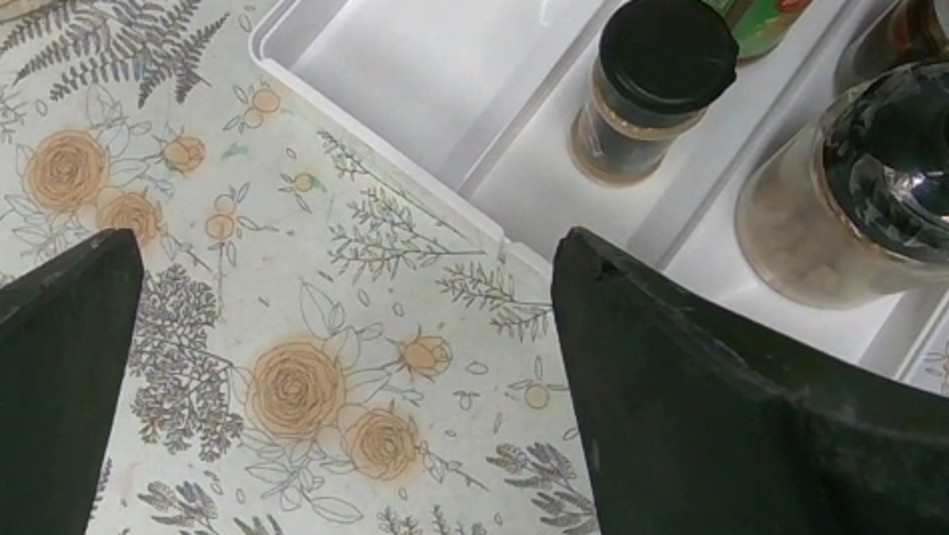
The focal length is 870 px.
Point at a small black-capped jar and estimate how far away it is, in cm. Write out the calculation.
Location: (665, 63)
Edges: (599, 45), (690, 127)
Apparent span = √((690 − 599)² + (127 − 45)²) = 122 px
True span ≈ 3.9 cm
Depth = focal length × true span ÷ apparent span = 870 × 3.9 ÷ 122 = 27.8 cm
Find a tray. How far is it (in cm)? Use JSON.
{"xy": [429, 37], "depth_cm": 39.3}
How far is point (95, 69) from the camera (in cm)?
41.6
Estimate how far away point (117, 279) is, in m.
0.14
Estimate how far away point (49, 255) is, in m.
0.39
